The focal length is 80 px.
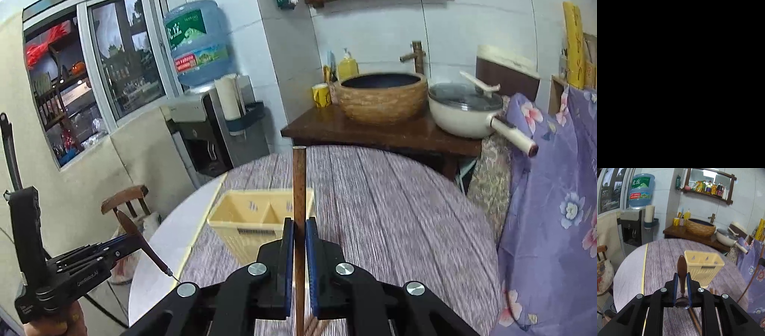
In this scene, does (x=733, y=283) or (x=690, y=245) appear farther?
(x=690, y=245)

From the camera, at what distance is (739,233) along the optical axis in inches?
31.56

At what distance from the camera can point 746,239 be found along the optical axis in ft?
3.34

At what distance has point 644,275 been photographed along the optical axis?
0.34 metres

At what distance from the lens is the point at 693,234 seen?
2.886ft

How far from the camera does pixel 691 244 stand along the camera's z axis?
665mm

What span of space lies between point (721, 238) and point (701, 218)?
0.51 meters

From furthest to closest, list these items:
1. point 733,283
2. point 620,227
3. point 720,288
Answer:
point 620,227
point 733,283
point 720,288

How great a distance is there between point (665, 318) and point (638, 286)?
17.2cm

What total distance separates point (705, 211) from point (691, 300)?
120.8 cm

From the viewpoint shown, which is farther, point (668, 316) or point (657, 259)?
point (657, 259)

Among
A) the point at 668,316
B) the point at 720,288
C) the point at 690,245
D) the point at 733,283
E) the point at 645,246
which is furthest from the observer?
the point at 690,245

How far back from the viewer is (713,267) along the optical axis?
0.25 meters

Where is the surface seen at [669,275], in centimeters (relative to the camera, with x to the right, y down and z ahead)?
(-5.4, 11.3, 36.4)

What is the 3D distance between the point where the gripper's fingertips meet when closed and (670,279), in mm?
239

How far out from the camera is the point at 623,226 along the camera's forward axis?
0.70 metres

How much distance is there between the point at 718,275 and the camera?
408mm

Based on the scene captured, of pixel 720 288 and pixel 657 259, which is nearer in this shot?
pixel 720 288

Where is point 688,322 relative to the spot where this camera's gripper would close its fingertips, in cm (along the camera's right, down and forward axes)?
(2.3, 20.3, 6.5)

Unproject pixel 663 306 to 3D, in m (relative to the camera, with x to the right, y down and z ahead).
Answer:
(-0.017, 0.051, 0.061)

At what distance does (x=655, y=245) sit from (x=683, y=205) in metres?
0.86

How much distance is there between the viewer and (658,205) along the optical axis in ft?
2.53

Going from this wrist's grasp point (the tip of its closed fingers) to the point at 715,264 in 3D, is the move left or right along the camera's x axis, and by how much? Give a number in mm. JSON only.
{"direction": "right", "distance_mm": 112}

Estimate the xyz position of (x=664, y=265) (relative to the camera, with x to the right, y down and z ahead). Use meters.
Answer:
(-0.091, 0.071, 0.415)

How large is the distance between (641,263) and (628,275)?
105 millimetres

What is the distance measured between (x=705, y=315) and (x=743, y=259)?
0.89 meters

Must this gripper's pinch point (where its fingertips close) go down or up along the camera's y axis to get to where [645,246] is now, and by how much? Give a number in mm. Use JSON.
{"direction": "up", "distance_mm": 78}
